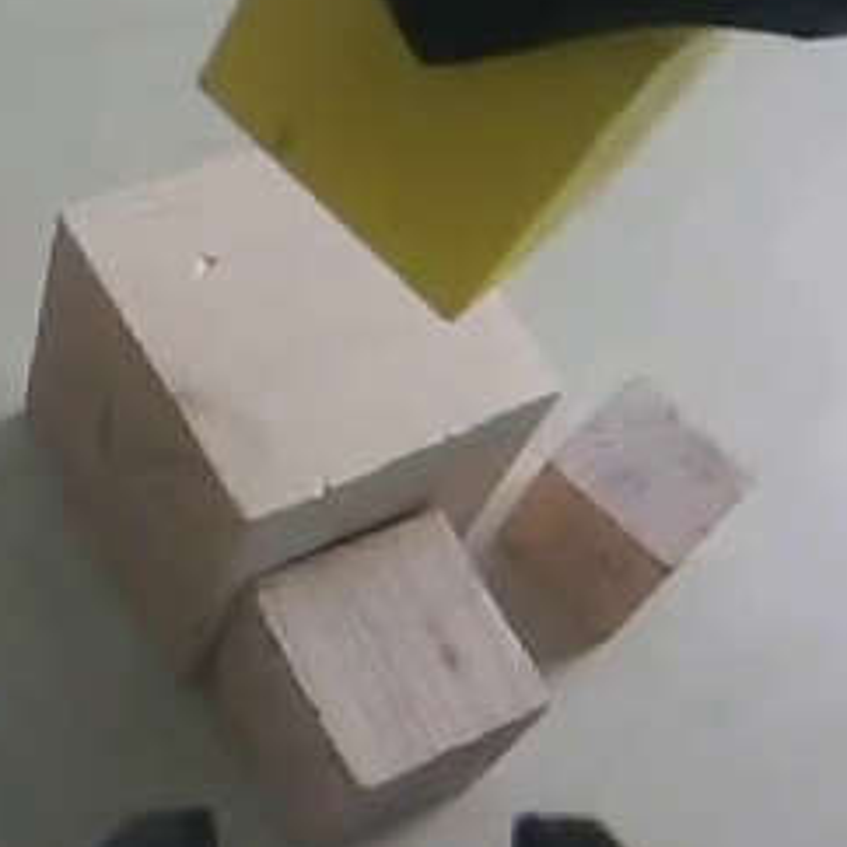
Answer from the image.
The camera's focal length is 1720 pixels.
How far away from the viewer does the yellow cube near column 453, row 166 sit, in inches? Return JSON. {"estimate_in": 9.3}
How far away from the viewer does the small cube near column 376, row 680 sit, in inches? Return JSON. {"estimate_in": 14.1}
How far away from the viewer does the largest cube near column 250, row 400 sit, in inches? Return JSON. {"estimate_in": 13.6}
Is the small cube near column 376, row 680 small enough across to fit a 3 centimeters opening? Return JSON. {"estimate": false}
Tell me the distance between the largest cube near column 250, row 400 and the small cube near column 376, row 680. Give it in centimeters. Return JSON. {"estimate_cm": 6.4}
